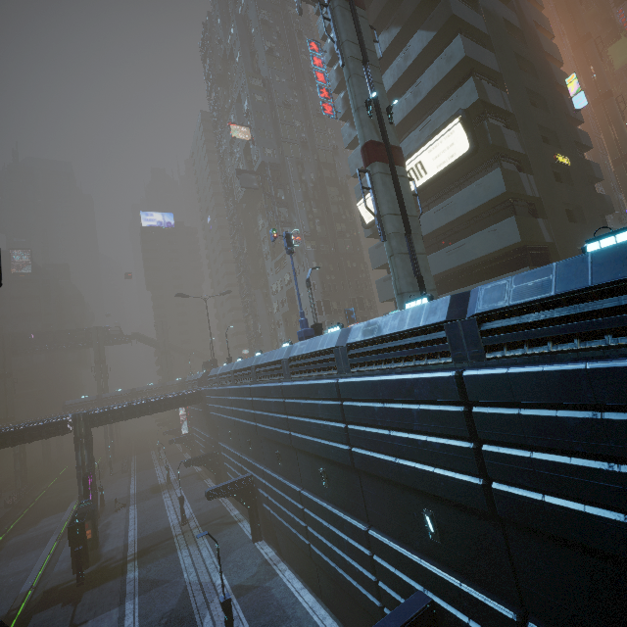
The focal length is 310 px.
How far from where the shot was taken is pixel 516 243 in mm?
17750

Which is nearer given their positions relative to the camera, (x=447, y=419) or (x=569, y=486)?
(x=569, y=486)

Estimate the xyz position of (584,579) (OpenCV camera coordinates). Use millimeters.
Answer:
(5657, 5555, 6547)

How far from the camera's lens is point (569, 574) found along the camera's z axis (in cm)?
677

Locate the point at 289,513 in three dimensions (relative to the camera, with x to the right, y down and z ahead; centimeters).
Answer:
(-148, 1237, 1936)

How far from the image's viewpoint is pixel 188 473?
46.2 metres

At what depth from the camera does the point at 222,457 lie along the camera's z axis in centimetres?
3366

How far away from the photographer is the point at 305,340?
17.7 metres

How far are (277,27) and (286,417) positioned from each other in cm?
6414

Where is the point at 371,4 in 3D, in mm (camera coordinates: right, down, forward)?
(4654, -24679, 25031)

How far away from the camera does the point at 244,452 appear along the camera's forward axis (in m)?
27.2

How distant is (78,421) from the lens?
36.2 metres

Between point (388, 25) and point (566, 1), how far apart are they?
42.8 m

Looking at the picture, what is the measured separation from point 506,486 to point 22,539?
5334 cm

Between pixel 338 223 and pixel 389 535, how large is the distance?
42133 millimetres

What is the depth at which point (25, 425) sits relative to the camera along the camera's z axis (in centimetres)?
3425

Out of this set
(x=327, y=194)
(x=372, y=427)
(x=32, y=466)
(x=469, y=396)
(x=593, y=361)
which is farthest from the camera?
(x=32, y=466)

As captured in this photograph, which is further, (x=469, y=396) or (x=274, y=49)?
(x=274, y=49)

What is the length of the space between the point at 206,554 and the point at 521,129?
37.7 metres

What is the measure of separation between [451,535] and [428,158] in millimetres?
21131

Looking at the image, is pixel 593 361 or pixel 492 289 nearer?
pixel 593 361

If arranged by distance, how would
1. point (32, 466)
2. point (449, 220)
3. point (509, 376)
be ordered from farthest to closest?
point (32, 466) > point (449, 220) > point (509, 376)

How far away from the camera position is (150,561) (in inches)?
964
